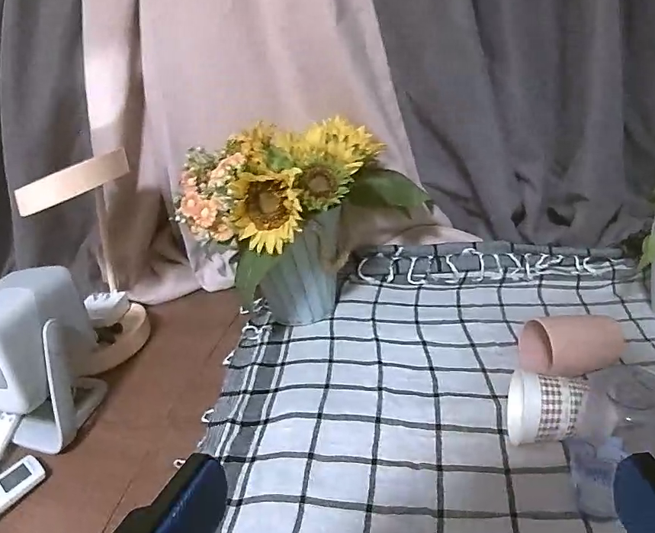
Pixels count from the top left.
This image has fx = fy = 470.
Looking through the camera, the spot at pixel (629, 261) is about 654 millimetres away.
In this image, the depth of the spot at pixel (448, 238) is roughly 764 millimetres.
In this image, the depth of the spot at pixel (239, 368) is roughly 585 millimetres.
The spot at pixel (167, 155) appears at a camera distance of 724 millimetres.
